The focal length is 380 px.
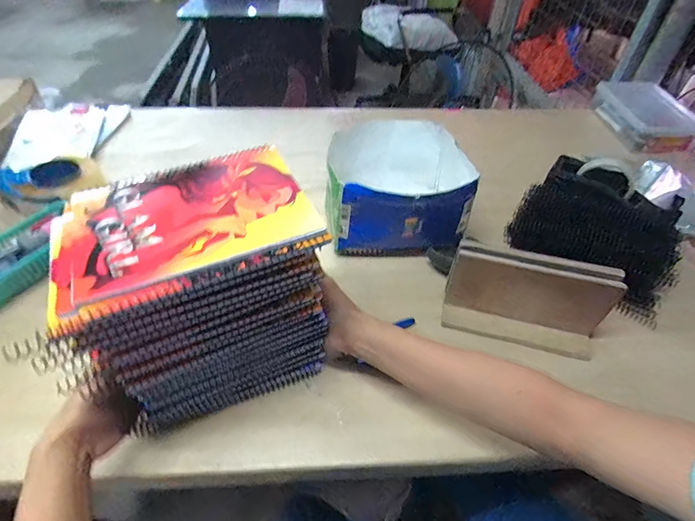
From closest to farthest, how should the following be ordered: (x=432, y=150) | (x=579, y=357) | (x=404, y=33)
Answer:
(x=579, y=357) < (x=432, y=150) < (x=404, y=33)

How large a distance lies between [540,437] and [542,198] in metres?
0.450

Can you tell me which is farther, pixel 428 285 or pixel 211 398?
pixel 428 285

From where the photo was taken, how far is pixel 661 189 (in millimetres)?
864

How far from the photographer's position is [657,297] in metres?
0.584

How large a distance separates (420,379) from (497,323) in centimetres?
19.4

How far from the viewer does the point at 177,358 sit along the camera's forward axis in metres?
0.345

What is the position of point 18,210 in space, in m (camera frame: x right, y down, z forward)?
(-0.602, -0.092, 0.694)

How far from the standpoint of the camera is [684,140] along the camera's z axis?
969mm

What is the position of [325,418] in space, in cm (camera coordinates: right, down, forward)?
(-2.5, 18.5, 44.4)

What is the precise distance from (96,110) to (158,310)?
919mm

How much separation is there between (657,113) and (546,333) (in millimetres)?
1127

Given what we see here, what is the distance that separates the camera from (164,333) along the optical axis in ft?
1.030

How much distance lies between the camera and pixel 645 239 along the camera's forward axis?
594 mm

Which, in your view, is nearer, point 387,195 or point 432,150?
point 387,195

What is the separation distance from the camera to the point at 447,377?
0.391m

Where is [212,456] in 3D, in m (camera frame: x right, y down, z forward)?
(-0.152, 0.220, 0.426)

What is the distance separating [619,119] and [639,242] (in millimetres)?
541

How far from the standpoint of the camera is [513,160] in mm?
1063

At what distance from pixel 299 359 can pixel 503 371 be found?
0.747 feet

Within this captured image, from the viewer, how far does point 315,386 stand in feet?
1.535

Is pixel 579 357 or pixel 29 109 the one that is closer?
pixel 579 357

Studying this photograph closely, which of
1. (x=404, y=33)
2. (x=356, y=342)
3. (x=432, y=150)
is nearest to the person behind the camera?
(x=356, y=342)
